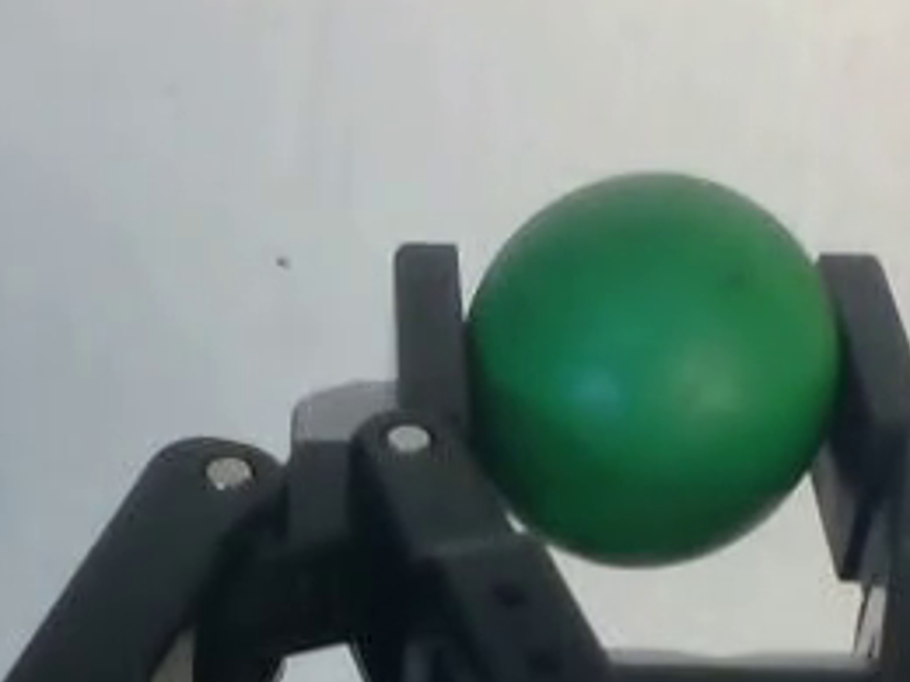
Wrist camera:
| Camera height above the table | 17.4 in |
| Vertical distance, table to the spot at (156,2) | 0.0 in |
